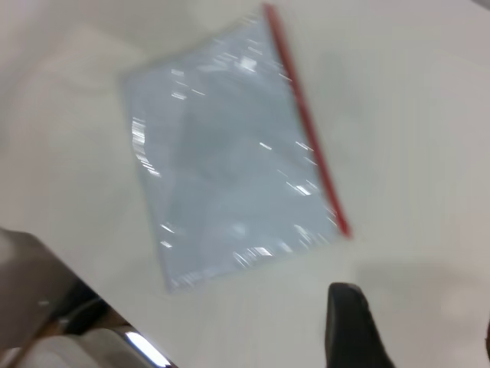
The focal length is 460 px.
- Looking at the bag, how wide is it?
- ~9.2 inches
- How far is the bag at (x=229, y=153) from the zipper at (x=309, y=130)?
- ~4.2 inches
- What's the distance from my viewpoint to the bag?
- ~23.5 inches
